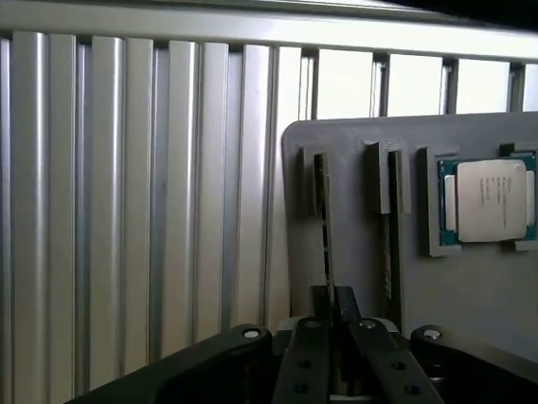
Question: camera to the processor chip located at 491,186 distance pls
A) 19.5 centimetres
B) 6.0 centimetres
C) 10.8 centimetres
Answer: A

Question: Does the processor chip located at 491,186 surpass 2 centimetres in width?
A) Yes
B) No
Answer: A

